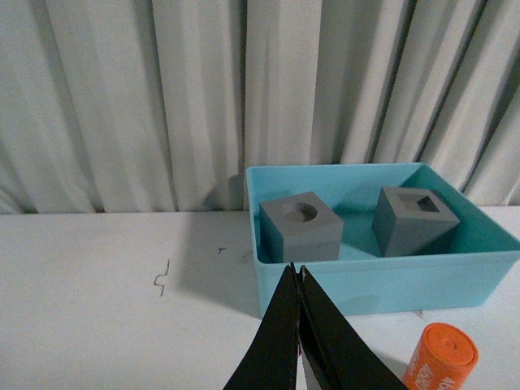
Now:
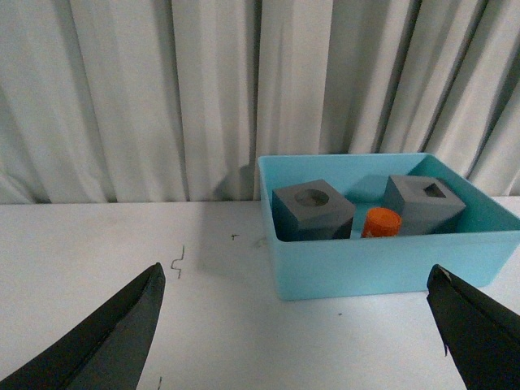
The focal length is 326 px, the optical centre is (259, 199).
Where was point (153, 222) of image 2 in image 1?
[139, 233]
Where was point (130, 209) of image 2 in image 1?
[117, 218]
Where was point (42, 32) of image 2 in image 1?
[19, 39]
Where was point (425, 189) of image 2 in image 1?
[418, 203]
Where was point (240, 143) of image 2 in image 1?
[228, 152]
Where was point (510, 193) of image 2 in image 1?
[509, 203]
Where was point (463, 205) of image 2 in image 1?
[457, 221]
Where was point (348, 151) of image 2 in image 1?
[340, 160]
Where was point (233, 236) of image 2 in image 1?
[220, 250]
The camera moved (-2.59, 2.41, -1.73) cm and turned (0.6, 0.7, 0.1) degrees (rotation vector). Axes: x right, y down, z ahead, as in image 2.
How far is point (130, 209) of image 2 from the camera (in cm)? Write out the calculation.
Match in image 1: (117, 218)
Lens distortion: small
Corrected for the turn = (117, 218) rotated by (-0.6, -0.7, -0.1) degrees = (112, 222)
Shift in x = 112 - 130 = -18 px
Pixels from centre = 112 - 259 = -147 px
Depth = (focal length * move right - pixels from centre * move ahead) / shift = (326 * (-2.59) - (-147) * (-1.73)) / (-18) = (-844.34 - 254.31) / (-18) = -1098.65 / (-18) = 61.0 cm
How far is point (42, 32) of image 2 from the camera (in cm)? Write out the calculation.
Match in image 1: (19, 39)
Lens distortion: small
Corrected for the turn = (19, 39) rotated by (-0.6, -0.7, -0.1) degrees = (14, 42)
Shift in x = 14 - 42 = -28 px
Pixels from centre = 14 - 259 = -245 px
Depth = (focal length * move right - pixels from centre * move ahead) / shift = (326 * (-2.59) - (-245) * (-1.73)) / (-28) = (-844.34 - 423.85) / (-28) = -1268.19 / (-28) = 45.3 cm
